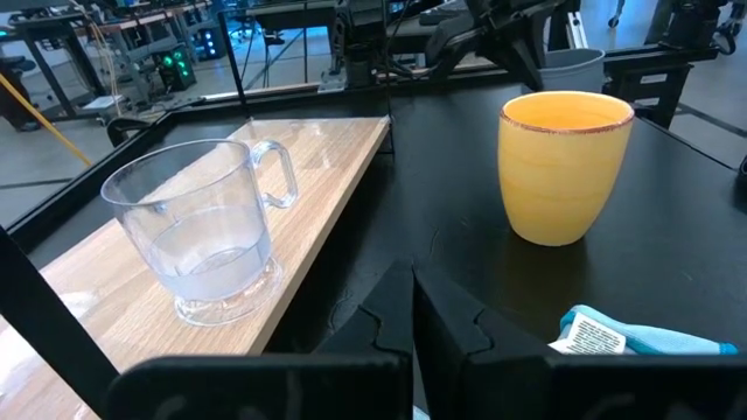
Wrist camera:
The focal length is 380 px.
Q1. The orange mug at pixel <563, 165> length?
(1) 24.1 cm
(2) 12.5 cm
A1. (2) 12.5 cm

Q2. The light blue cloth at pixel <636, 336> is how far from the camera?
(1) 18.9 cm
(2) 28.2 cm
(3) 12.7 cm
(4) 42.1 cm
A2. (1) 18.9 cm

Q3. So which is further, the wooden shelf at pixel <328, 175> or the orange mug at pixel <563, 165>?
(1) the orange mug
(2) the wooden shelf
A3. (2) the wooden shelf

